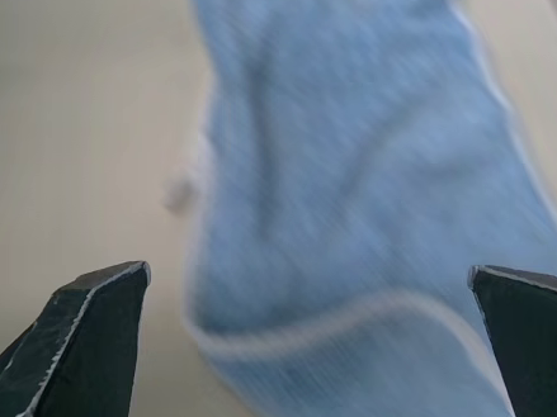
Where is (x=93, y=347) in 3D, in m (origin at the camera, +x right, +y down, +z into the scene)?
(-0.027, 0.020, 0.071)

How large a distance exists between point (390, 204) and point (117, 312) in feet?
0.657

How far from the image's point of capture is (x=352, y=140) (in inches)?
10.98

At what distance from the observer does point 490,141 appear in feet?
0.975

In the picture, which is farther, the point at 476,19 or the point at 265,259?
the point at 476,19

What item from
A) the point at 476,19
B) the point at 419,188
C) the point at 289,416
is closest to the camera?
the point at 289,416

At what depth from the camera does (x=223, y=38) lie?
30.3cm

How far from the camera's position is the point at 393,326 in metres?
0.229

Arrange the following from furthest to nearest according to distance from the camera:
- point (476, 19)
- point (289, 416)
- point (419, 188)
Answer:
point (476, 19), point (419, 188), point (289, 416)

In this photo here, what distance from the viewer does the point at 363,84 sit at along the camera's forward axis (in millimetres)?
301

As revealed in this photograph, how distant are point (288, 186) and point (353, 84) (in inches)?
3.35

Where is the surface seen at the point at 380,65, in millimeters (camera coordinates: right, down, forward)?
(62, -88, 311)

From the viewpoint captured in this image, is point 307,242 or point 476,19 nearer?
point 307,242

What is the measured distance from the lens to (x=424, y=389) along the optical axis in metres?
0.218

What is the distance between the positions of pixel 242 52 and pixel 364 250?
0.140 m

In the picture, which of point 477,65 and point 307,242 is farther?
point 477,65

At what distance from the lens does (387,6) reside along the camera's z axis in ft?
1.110

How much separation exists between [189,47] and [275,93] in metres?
0.059

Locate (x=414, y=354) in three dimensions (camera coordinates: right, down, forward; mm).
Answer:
(61, 66, 225)

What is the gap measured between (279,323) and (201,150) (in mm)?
100

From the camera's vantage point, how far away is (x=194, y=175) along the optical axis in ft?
0.836

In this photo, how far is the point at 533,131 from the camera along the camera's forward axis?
308mm

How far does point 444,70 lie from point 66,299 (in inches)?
11.78
